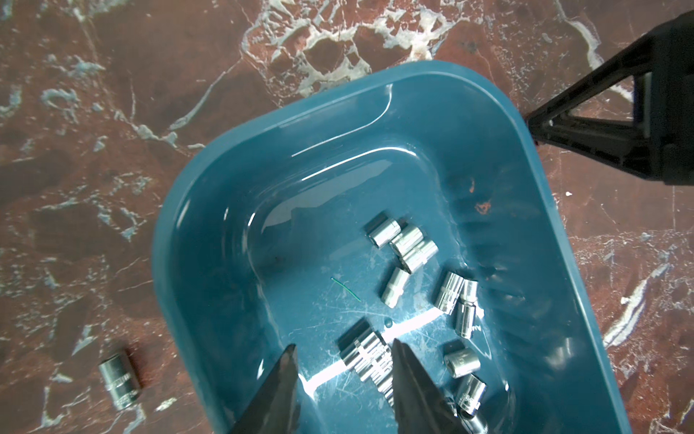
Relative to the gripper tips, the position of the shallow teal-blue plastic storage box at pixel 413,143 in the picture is higher.
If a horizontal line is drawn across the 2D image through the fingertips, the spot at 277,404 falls below it.
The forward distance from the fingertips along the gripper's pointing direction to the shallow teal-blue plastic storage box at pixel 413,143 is 10.5 cm.
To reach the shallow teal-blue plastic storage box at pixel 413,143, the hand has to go right.
